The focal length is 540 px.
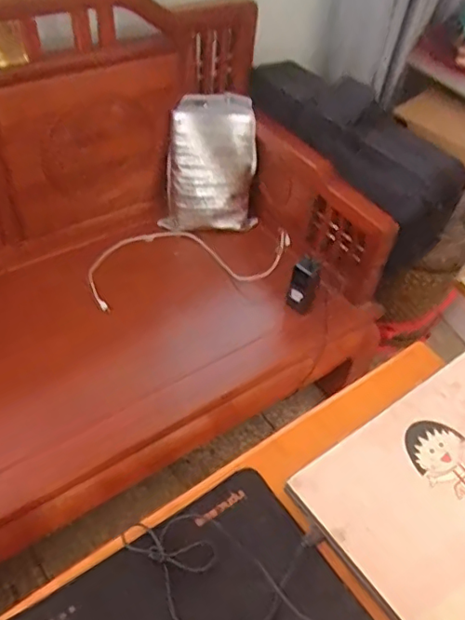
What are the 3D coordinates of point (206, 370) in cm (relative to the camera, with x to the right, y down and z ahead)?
(-5.3, 12.6, 114.0)

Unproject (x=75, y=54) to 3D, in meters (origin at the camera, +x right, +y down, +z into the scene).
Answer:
(-0.313, -0.511, 1.094)

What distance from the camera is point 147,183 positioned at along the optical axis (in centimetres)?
135.4

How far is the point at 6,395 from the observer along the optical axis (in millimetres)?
1133

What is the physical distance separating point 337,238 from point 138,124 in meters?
0.53

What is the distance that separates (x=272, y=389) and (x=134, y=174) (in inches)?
24.15

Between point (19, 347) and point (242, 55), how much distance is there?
2.755 ft

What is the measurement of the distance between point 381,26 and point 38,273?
109.6 cm

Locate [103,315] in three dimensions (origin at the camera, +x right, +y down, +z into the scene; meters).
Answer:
(-0.291, 0.012, 1.231)

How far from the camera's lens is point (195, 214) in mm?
1367

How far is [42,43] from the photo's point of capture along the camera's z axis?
3.373ft

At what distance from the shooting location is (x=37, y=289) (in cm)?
122.7

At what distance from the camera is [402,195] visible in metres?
1.15

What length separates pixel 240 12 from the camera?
3.926 ft

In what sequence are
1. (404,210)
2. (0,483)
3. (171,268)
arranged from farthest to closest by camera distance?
(171,268) → (404,210) → (0,483)

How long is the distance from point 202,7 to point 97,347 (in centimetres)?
76.4

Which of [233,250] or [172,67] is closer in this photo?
[172,67]

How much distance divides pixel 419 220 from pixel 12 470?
0.94 metres

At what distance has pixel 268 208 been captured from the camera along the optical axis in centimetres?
137.0

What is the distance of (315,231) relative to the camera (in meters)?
1.31

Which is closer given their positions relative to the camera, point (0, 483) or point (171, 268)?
point (0, 483)

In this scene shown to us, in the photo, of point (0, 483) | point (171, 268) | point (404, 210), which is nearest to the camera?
point (0, 483)

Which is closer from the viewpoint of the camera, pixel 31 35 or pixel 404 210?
pixel 31 35
